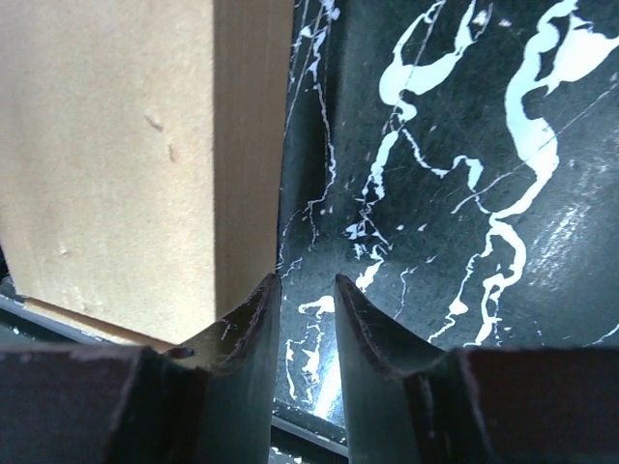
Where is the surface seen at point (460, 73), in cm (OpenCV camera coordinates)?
(4.7, -5.2, 12.1)

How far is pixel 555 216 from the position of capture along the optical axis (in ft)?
0.43

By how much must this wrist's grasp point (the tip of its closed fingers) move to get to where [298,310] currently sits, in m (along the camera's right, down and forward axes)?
(-0.005, 0.017, 0.034)

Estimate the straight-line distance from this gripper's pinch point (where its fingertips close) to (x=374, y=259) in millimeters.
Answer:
31

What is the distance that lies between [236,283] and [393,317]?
75mm

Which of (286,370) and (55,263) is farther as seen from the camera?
(286,370)

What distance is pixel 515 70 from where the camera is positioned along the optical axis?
116mm

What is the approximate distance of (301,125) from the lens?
143 millimetres

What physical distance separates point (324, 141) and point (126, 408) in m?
0.12

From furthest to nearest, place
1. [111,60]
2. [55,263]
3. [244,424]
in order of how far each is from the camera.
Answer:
[55,263] > [111,60] > [244,424]

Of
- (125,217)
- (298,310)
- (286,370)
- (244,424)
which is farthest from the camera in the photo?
(286,370)

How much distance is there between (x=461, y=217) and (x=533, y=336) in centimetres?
6.1

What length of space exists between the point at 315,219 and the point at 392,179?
0.04 meters

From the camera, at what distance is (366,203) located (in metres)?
0.15

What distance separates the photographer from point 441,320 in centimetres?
16.3

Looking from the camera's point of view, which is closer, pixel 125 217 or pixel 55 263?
pixel 125 217

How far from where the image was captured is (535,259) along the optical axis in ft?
0.46

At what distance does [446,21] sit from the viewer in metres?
0.12

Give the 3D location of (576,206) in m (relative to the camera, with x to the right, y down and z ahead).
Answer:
(0.090, -0.010, 0.128)

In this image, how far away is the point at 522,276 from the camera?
0.14 meters

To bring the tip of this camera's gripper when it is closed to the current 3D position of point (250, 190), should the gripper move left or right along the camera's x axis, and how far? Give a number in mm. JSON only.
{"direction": "left", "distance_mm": 19}

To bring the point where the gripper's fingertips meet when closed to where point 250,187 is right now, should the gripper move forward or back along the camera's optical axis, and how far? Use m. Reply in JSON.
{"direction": "back", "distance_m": 0.023}

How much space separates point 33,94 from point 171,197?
0.05 metres

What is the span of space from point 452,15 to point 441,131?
0.04m

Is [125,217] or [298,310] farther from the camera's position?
[298,310]

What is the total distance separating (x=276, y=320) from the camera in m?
0.12

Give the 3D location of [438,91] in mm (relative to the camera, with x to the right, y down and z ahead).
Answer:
(41, -48, 125)
